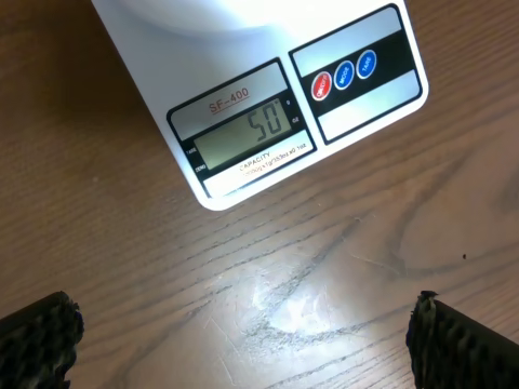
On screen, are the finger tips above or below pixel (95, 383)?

above

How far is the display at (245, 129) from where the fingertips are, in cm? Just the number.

11.8

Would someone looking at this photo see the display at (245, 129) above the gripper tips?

yes

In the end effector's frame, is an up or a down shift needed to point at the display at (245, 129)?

up

